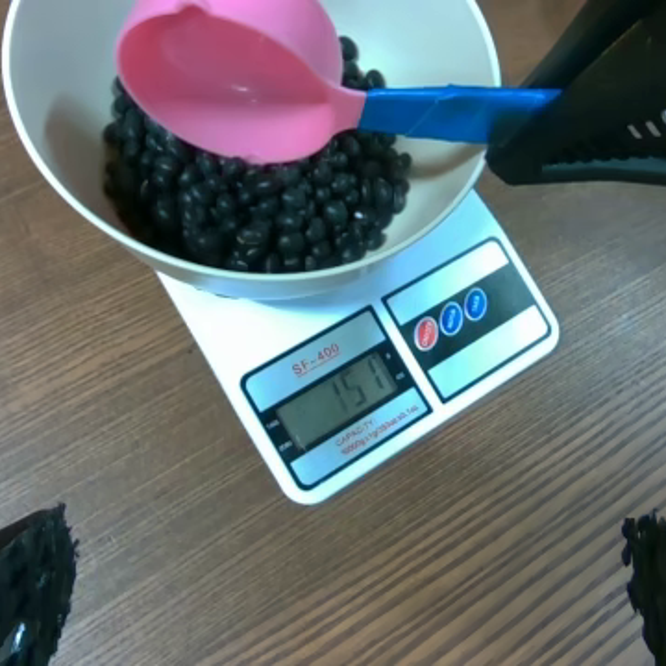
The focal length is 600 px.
### Is the white bowl at 50,158 right of the gripper or left of it? Tell me briefly.
Left, I think.

### From where the fingers are now, what move reaches the pink scoop at 235,78? Give all three directions. Answer in a sentence.
Move the gripper 0.042 metres left, 0.061 metres up and 0.142 metres forward.

### Would a 0.24 metres advance of the TCP along its approach vector fall short of the scale at 393,361?
No

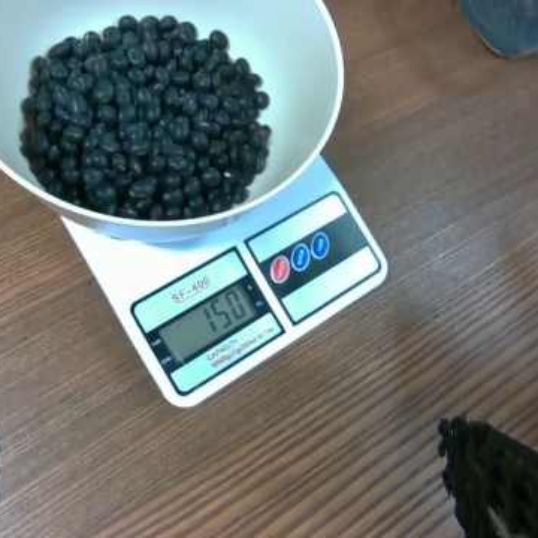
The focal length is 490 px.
### Is the display at 206,317 right of the gripper or left of it? Tell me briefly.
Left, I think.

### Would a 0.079 metres advance of the TCP along its approach vector fall short of the display at 206,317?
Yes

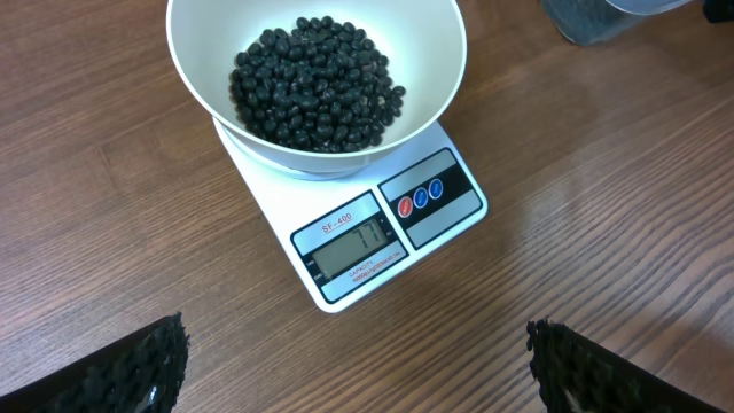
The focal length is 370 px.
### Is the white bowl at 436,69 right of the gripper or left of it? Tell me briefly.
Right, I think.

### Would a 0.3 metres advance of the TCP along its approach vector fall short of the white scale at 379,234?
No

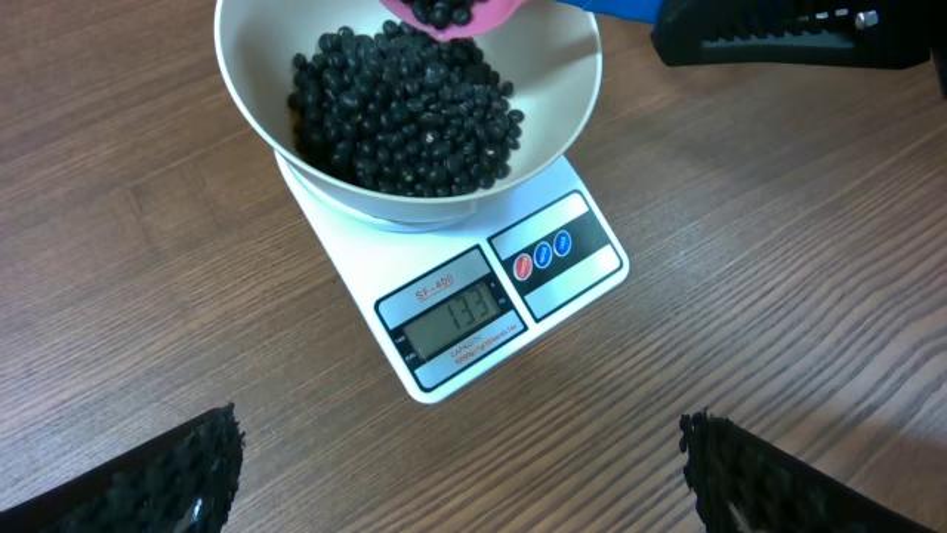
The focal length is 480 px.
### Is the scale at 576,282 right of the gripper or left of it? Tell me briefly.
Right, I think.

### Would a 0.08 metres advance of the TCP along its approach vector fall short of the scale at 576,282?
Yes

